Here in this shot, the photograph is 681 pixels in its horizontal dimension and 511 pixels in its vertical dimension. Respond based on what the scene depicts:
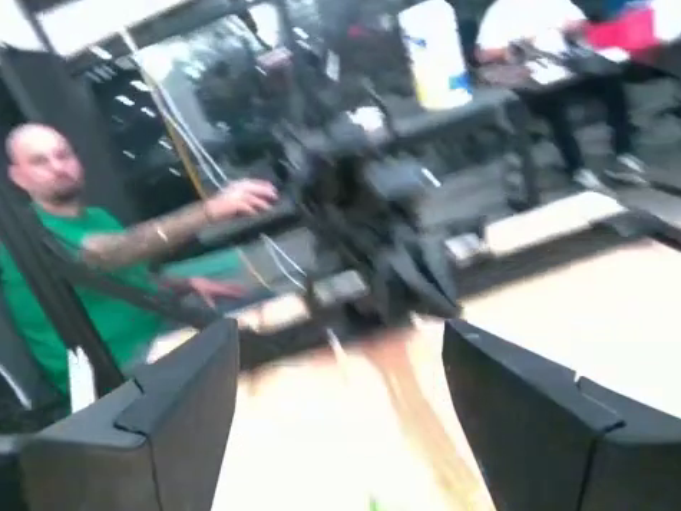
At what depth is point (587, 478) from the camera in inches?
2.48

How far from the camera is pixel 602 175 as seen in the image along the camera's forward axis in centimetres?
281.8

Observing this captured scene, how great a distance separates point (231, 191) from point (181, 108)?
98.94 inches

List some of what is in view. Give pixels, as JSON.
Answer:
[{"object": "green shirt", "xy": [115, 322]}]

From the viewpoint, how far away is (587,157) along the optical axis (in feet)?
9.800

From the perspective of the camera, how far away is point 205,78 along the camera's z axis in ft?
10.721

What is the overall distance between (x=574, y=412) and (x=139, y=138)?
3.713 m

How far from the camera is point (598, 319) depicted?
50.5 cm

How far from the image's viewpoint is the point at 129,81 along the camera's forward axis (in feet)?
10.571

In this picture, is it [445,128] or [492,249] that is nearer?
[492,249]

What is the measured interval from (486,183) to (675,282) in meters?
2.809

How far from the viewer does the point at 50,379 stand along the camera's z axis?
1.273 meters

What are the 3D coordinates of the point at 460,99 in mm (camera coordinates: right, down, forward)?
(276, -361, 1105)

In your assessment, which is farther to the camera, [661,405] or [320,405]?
[320,405]

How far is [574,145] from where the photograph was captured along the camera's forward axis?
275.2 cm

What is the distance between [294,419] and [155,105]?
10.903ft

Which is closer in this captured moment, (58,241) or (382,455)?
(382,455)

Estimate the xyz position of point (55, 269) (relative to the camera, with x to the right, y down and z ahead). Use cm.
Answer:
(-35.0, 1.7, 54.3)
